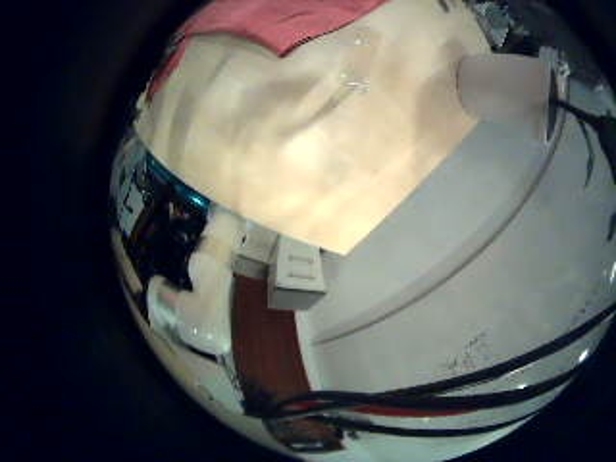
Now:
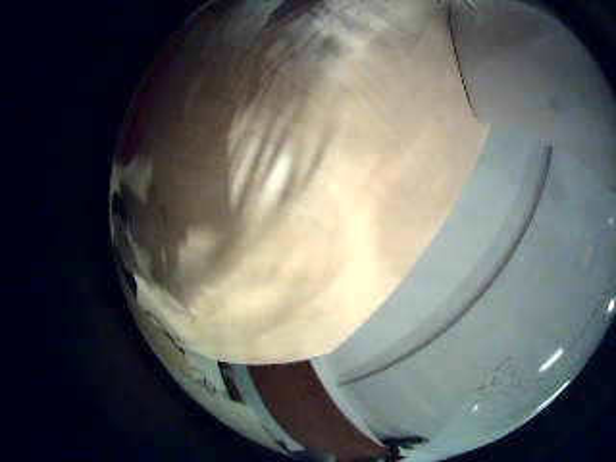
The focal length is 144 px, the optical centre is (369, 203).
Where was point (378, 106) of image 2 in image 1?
[426, 96]
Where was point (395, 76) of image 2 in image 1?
[432, 89]
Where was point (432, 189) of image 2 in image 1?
[438, 132]
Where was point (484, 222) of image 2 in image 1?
[478, 206]
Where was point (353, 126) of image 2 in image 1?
[419, 98]
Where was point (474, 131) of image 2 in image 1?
[463, 118]
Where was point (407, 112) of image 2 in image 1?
[433, 100]
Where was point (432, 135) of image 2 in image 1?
[440, 110]
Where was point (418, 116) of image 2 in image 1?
[436, 102]
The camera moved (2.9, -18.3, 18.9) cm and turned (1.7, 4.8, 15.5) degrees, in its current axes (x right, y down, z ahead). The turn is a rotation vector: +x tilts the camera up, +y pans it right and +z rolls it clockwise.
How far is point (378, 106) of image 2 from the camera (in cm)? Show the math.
In image 1: (426, 96)
Lens distortion: too large to triangulate
Depth by eye ≈ 6.9 cm
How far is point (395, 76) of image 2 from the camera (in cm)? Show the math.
In image 1: (432, 89)
Lens distortion: too large to triangulate
Depth by eye ≈ 6.4 cm
